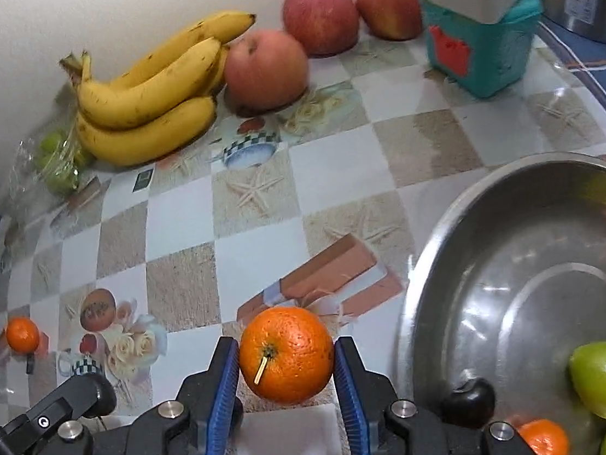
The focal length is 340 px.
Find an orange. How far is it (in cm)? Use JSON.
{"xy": [285, 337], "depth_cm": 11.0}
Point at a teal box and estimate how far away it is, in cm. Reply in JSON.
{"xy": [485, 58], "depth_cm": 17.2}
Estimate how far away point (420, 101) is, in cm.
22.6
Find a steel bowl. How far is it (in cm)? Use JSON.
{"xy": [555, 255], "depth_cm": 15.7}
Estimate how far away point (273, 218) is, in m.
0.232
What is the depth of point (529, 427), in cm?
12.0
